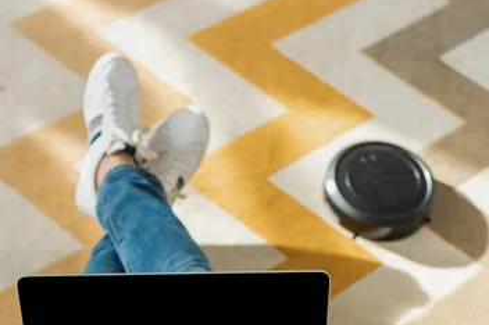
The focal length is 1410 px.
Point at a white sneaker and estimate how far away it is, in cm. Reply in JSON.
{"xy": [107, 120], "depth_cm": 217.7}
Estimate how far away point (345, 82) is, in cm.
245.4
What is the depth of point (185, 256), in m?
1.821
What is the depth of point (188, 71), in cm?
243.1
